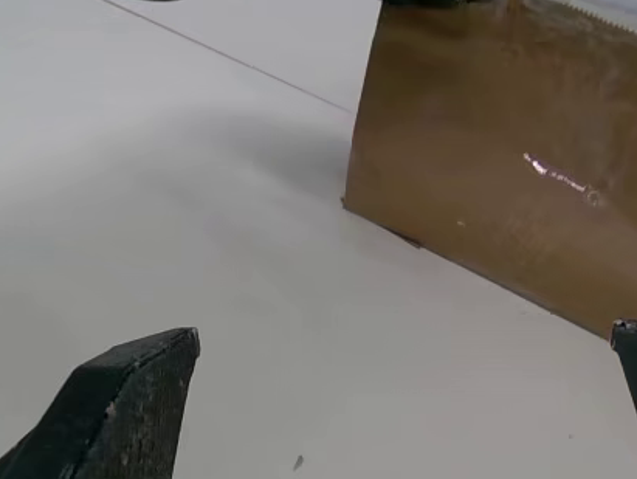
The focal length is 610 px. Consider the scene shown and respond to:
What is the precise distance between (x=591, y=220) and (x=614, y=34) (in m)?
0.081

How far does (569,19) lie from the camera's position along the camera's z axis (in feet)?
0.886

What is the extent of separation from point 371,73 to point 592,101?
4.40 inches

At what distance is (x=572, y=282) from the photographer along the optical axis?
289 millimetres

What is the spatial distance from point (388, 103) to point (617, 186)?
0.398 ft

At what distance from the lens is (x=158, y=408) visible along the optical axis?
8.4cm

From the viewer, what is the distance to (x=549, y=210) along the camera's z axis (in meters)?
0.289

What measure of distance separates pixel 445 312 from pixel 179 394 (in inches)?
8.61

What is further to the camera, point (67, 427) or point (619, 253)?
point (619, 253)

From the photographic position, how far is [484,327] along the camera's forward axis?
0.288 meters

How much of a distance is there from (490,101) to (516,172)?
0.036 meters

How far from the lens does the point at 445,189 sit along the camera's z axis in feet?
1.048

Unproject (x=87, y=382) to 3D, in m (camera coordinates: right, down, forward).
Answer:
(-0.028, 0.017, 0.074)

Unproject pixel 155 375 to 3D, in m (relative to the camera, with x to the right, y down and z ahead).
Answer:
(-0.022, 0.019, 0.084)

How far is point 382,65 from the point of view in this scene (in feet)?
1.048

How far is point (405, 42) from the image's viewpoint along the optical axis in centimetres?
30.8

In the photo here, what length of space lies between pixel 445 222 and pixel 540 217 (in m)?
0.051

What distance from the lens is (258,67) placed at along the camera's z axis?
0.505 m

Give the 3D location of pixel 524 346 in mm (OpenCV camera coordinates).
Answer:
(96, 50, 278)
